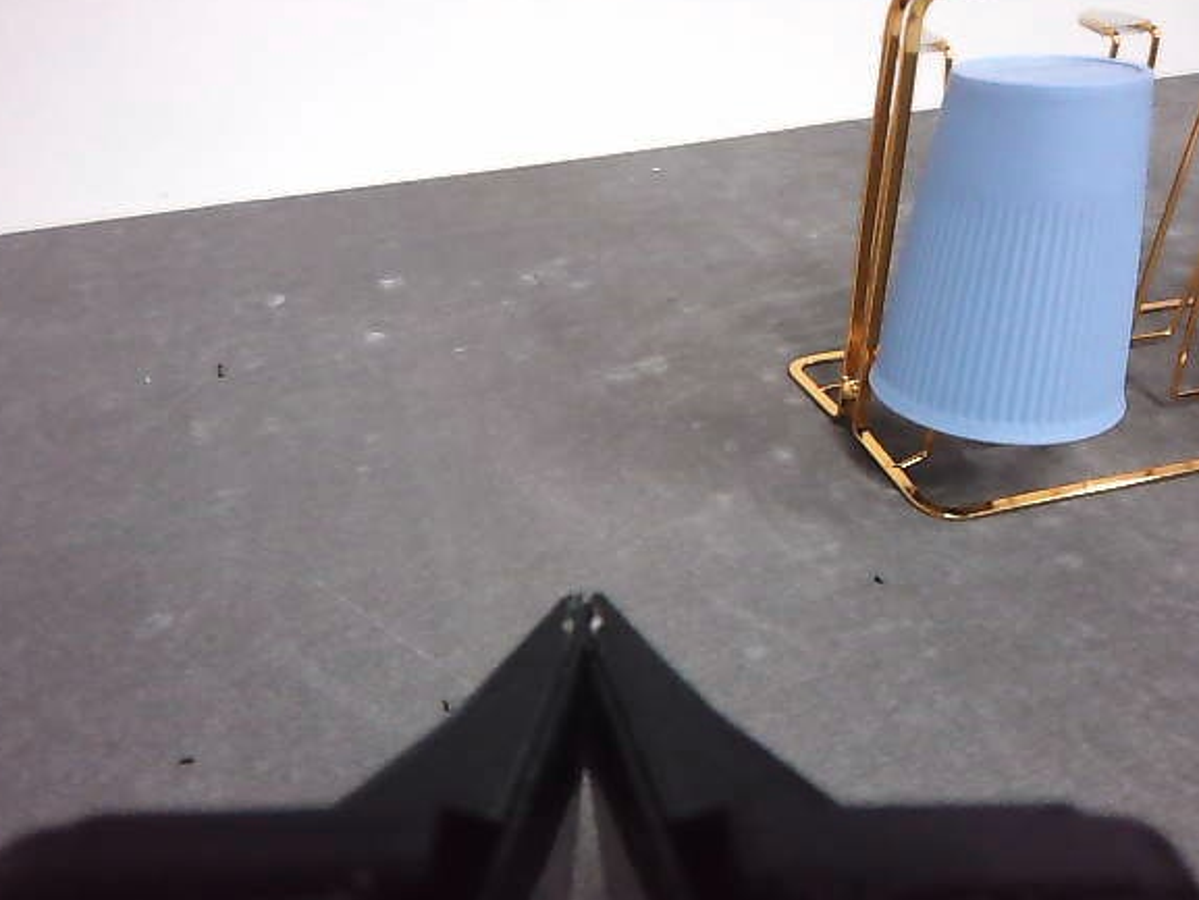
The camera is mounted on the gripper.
Operator: What's the physical length of the blue ribbed cup at x=1004, y=346? Report lengths in inches. Reply in plain English.
Robot: That's around 4.5 inches.
Operator: Estimate how far from the lens the blue ribbed cup at x=1004, y=346 is. Report lengths in inches. Reply in plain English.
Robot: Its depth is about 11.3 inches.
